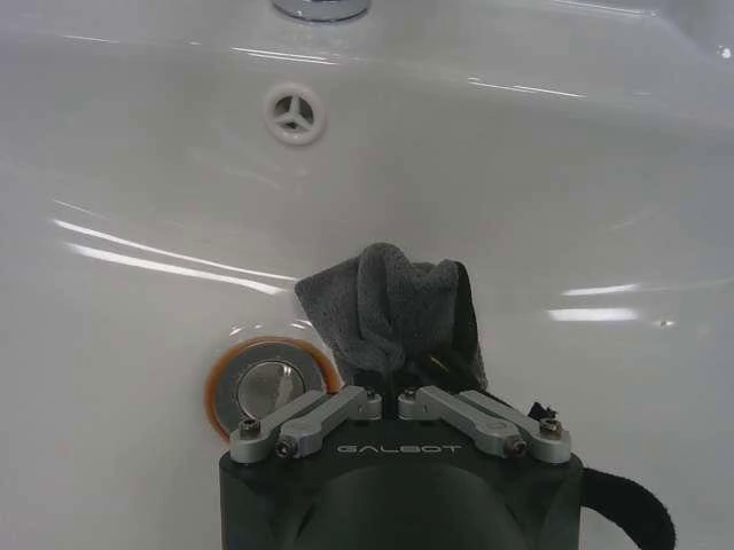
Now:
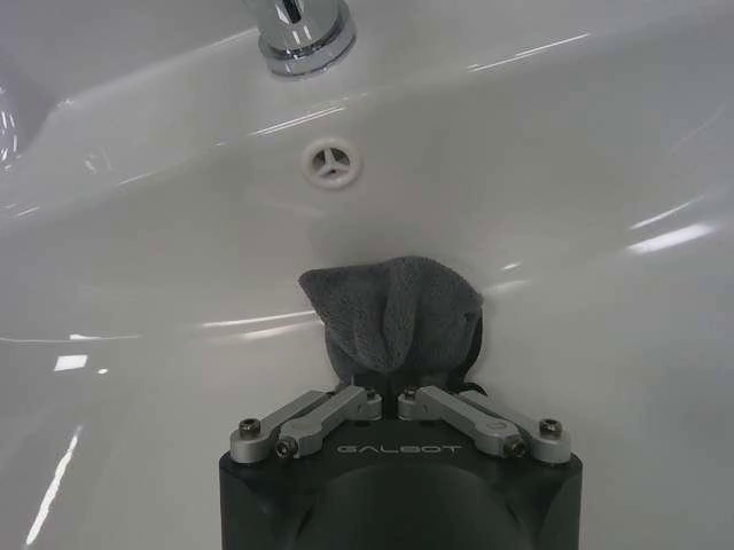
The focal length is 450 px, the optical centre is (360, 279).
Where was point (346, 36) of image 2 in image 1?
[359, 5]
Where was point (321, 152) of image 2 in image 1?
[287, 99]
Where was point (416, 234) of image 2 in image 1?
[352, 226]
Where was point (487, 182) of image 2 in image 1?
[440, 200]
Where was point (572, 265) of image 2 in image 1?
[489, 314]
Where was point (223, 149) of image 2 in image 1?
[187, 51]
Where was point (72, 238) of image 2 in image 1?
out of view
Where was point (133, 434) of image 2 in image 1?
out of view
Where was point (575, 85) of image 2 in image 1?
[552, 137]
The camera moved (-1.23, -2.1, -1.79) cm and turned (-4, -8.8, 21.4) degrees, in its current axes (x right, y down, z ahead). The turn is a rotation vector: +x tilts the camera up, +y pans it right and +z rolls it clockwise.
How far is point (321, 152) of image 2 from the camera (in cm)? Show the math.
In image 1: (287, 99)
Lens distortion: small
With the camera's turn undone = (287, 99) rotated by (4, 8.8, -21.4) degrees = (288, 94)
Parallax in y = 94 - 152 = -58 px
Pixels from centre = 94 - 279 = -185 px
Depth = (focal length × move down - pixels from centre × move ahead) / parallax = (450 × (-2.1) - (-185) × (-1.79)) / (-58) = (-945 - 331.15) / (-58) = -1276.15 / (-58) = 22.0 cm
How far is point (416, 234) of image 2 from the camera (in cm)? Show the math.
In image 1: (352, 226)
Lens distortion: small
With the camera's turn undone = (352, 226) rotated by (4, 8.8, -21.4) degrees = (395, 188)
Parallax in y = 188 - 234 = -46 px
Pixels from centre = 188 - 279 = -91 px
Depth = (focal length × move down - pixels from centre × move ahead) / parallax = (450 × (-2.1) - (-91) × (-1.79)) / (-46) = (-945 - 162.89) / (-46) = -1107.89 / (-46) = 24.1 cm
